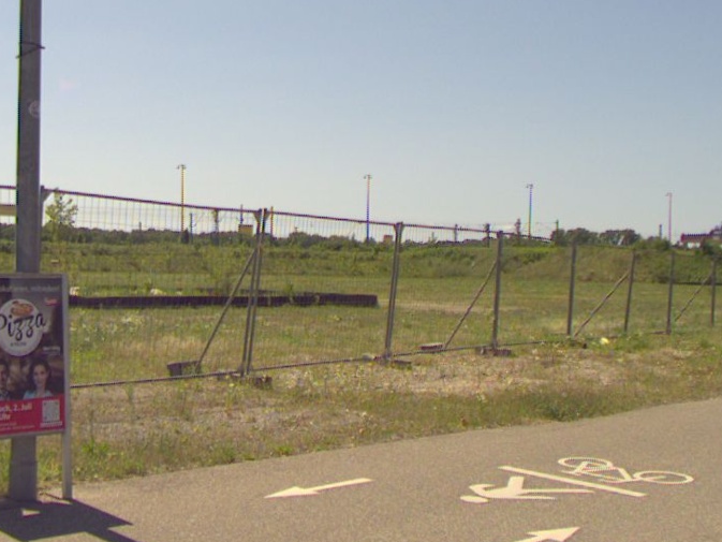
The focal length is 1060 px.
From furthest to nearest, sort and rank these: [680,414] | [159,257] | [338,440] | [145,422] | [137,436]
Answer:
[680,414] → [159,257] → [145,422] → [338,440] → [137,436]

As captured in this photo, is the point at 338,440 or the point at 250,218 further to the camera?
the point at 250,218

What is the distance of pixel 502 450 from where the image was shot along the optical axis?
28.4 feet

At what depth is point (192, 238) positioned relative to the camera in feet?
37.2

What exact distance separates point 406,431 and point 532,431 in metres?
1.24

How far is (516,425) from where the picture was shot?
33.2 ft

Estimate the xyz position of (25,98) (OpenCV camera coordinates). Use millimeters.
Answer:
(-1865, -942, 5747)

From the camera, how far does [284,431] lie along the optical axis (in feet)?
28.6

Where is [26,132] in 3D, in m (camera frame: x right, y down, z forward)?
(-1.86, -0.75, 5.75)

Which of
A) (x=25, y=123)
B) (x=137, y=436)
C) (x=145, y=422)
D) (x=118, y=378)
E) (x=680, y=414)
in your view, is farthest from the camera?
(x=118, y=378)

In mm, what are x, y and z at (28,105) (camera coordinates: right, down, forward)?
(-1778, -862, 5522)

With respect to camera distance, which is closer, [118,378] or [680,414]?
[680,414]

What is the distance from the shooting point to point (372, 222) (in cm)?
1467

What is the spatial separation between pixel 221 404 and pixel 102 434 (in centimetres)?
273

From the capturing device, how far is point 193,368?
13065mm

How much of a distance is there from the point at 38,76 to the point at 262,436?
12.2 ft

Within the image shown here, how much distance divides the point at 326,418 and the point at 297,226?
13.1 feet

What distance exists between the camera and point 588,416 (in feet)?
35.9

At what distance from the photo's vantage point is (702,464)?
8.57m

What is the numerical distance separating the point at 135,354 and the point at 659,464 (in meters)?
9.42

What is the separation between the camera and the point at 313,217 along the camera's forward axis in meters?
13.4

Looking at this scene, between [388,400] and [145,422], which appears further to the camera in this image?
[388,400]

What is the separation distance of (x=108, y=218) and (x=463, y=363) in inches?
320
